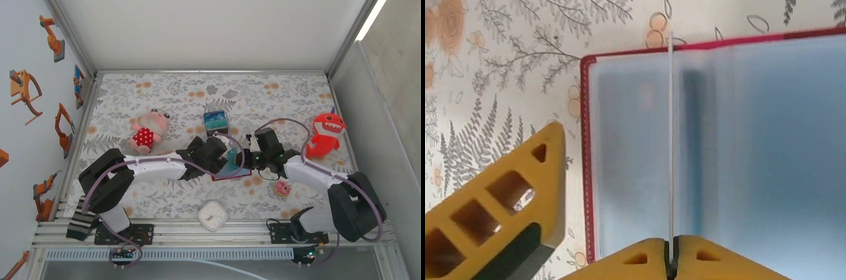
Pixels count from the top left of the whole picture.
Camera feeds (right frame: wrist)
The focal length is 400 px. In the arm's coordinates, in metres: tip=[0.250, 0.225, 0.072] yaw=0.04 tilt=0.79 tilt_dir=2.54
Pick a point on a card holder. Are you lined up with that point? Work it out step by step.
Card holder: pixel (800, 175)
Spot straight below the gripper: (770, 212)
Gap right in the picture: about 0.011 m
Gap up in the picture: about 0.014 m
Picture right, in the arm's axes = (cos(yaw), sin(yaw)) = (cos(0.04), sin(0.04)) = (0.999, 0.040)
Picture up, in the arm's axes = (-sin(yaw), cos(yaw)) = (-0.040, 0.999)
Move = gap right * picture right + gap up * picture up = 0.011 * (0.999, 0.040) + 0.014 * (-0.040, 0.999) = (0.010, 0.014) m
New position = tip + move = (0.250, 0.225) + (0.010, 0.014) = (0.260, 0.239) m
Distance to move = sqrt(0.010^2 + 0.014^2) = 0.017 m
Lined up (within 0.02 m)? 0.017 < 0.02, so yes
